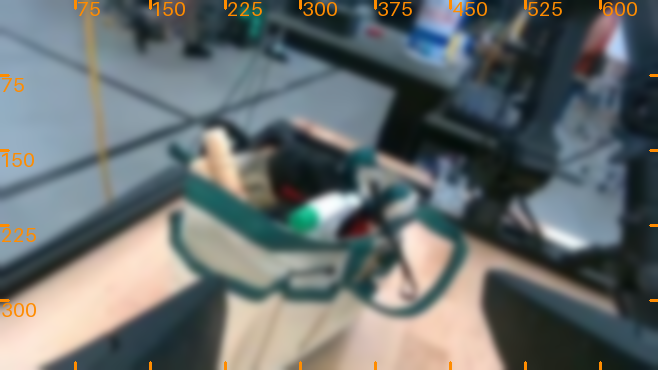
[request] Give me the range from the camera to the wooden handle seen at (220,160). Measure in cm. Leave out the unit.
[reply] 31.5
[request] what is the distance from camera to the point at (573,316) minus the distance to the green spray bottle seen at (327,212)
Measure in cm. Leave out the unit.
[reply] -21.3
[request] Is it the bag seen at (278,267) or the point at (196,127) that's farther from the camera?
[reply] point at (196,127)
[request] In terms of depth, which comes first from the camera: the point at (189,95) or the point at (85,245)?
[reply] point at (85,245)
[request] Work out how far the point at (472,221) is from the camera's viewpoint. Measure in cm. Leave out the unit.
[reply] 69.5
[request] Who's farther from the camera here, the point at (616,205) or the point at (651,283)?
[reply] point at (616,205)
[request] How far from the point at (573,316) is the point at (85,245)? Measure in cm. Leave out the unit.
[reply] 41.9
